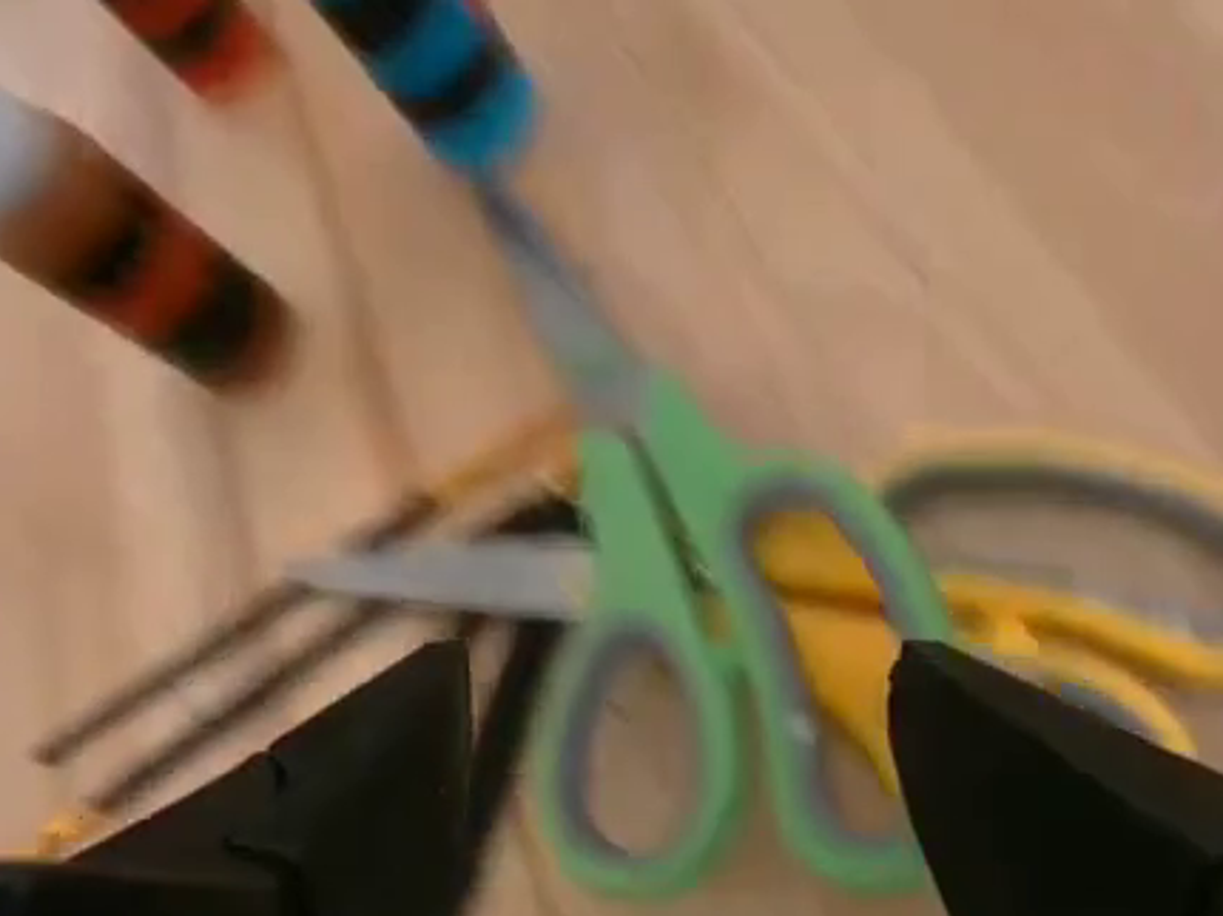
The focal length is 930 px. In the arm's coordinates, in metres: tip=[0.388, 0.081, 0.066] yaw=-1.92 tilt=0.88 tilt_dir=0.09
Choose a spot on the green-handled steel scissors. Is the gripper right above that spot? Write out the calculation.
Green-handled steel scissors: pixel (669, 641)
Going straight down, the gripper lands at: (801, 747)
Offset right in the image ≈ -0.020 m
Offset up in the image ≈ 0.019 m
Image right, in the arm's axes = (cos(yaw), sin(yaw)) = (cos(-1.92), sin(-1.92)) = (-0.342, -0.940)
Image up, in the arm's axes = (-sin(yaw), cos(yaw)) = (0.940, -0.342)
Move = offset right * image right + offset up * image up = -0.020 * (-0.342, -0.940) + 0.019 * (0.940, -0.342) = (0.025, 0.012) m
Target = tip + move = (0.388, 0.081) + (0.025, 0.012) = (0.413, 0.093) m
Length of the move = sqrt(0.025^2 + 0.012^2) = 0.028 m
Lined up (within 0.02 m)? 0.028 >= 0.02, so no
